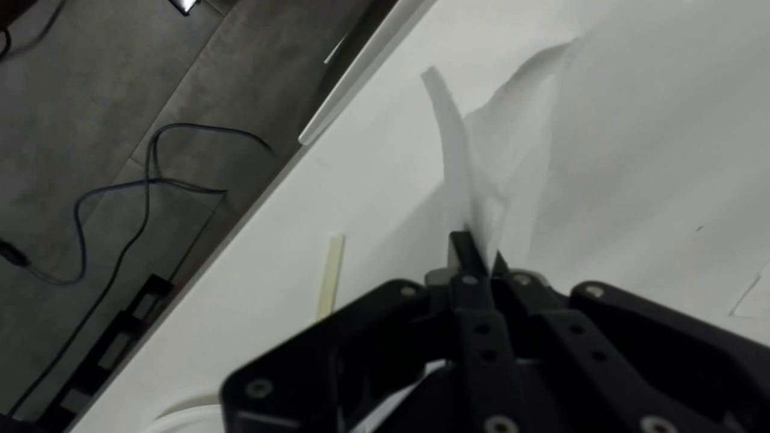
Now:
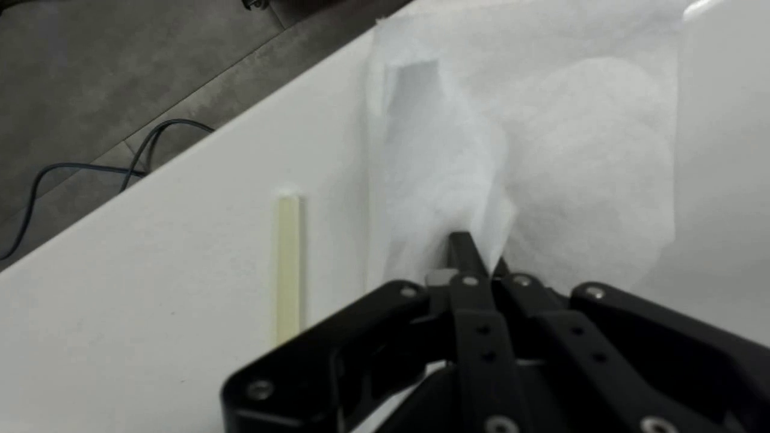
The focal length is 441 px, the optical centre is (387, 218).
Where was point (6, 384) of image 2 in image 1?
[181, 373]
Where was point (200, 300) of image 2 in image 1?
[257, 311]
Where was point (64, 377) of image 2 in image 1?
[207, 362]
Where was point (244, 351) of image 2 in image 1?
[287, 327]
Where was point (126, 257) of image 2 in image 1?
[215, 303]
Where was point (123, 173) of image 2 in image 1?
[141, 185]
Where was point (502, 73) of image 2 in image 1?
[359, 174]
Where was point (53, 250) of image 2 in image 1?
[179, 310]
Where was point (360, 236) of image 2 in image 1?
[322, 261]
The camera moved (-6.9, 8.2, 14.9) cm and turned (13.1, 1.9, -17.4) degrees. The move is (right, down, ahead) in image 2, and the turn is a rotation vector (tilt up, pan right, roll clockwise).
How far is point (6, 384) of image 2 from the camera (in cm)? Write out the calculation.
Same point in image 1: (181, 373)
Lens distortion: small
With the camera's turn undone = (181, 373) rotated by (-13.1, -1.9, 17.4) degrees = (84, 417)
Parallax in x = 84 - 6 = 78 px
Pixels from centre = 84 - 387 = -303 px
Depth = (focal length * move right - pixels from centre * move ahead) / parallax = (441 * (-6.9) - (-303) * 14.9) / 78 = (-3042.9 - (-4514.7)) / 78 = 1471.8 / 78 = 18.9 cm
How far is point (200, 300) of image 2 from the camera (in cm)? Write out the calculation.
Same point in image 1: (257, 311)
Lens distortion: small
With the camera's turn undone = (257, 311) rotated by (-13.1, -1.9, 17.4) degrees = (192, 373)
Parallax in y = 373 - 300 = 73 px
Pixels from centre = 373 - 218 = 155 px
Depth = (focal length * move down - pixels from centre * move ahead) / parallax = (441 * 8.2 - 155 * 14.9) / 73 = (3616.2 - 2309.5) / 73 = 1306.7 / 73 = 17.9 cm
